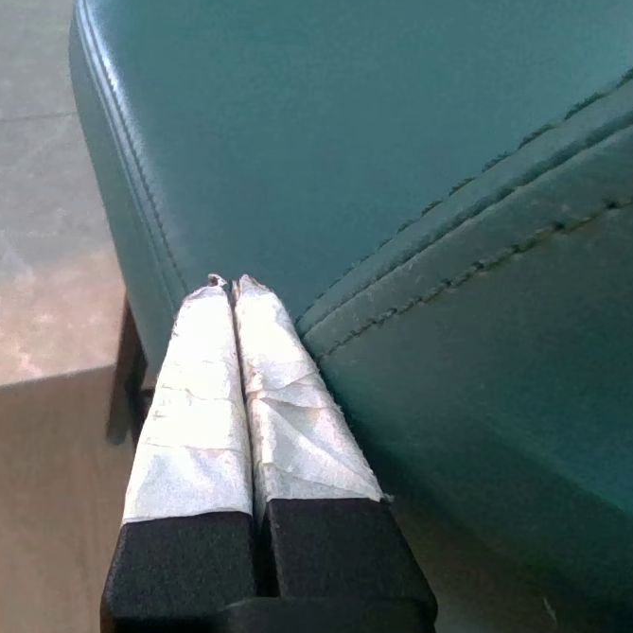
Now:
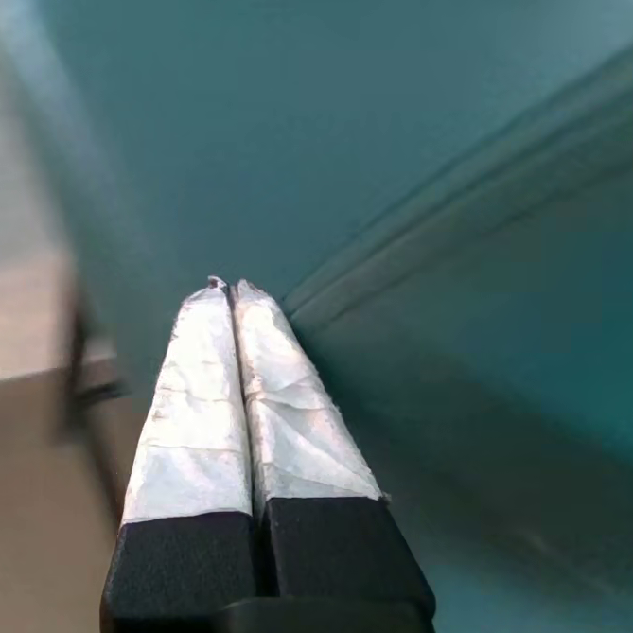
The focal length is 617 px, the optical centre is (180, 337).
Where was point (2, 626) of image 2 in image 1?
[54, 617]
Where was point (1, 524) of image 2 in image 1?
[52, 517]
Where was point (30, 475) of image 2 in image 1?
[81, 470]
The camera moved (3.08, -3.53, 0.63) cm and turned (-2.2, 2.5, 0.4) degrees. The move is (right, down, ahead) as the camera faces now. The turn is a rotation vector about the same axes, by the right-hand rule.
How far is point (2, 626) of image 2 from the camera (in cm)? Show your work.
In image 1: (54, 617)
Lens distortion: small
With the camera's turn undone = (54, 617) rotated by (2.2, -2.5, -0.4) degrees = (30, 592)
Parallax in y = 592 − 626 = -34 px
Pixels from centre = 592 − 337 = 255 px
Depth = (focal length × move down − pixels from centre × move ahead) / parallax = (617 × (-3.53) − 255 × 0.63) / (-34) = (-2178.01 − 160.65) / (-34) = -2338.66 / (-34) = 68.8 cm
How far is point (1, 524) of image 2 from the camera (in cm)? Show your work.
In image 1: (52, 517)
Lens distortion: small
With the camera's turn undone = (52, 517) rotated by (2.2, -2.5, -0.4) degrees = (26, 494)
Parallax in y = 494 − 524 = -30 px
Pixels from centre = 494 − 337 = 157 px
Depth = (focal length × move down − pixels from centre × move ahead) / parallax = (617 × (-3.53) − 157 × 0.63) / (-30) = (-2178.01 − 98.91) / (-30) = -2276.92 / (-30) = 75.9 cm
